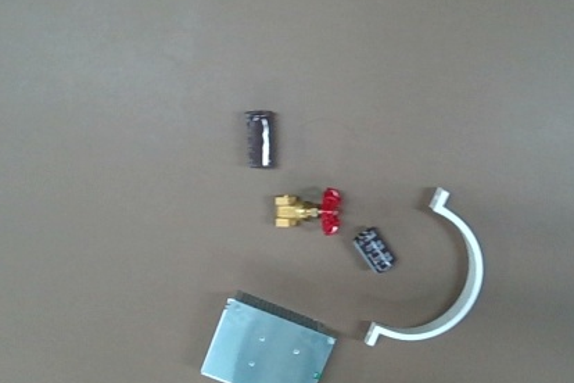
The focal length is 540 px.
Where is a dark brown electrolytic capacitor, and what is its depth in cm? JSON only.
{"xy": [258, 121], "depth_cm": 59.2}
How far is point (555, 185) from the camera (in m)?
0.614
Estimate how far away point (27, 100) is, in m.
0.607
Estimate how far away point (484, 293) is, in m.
0.638
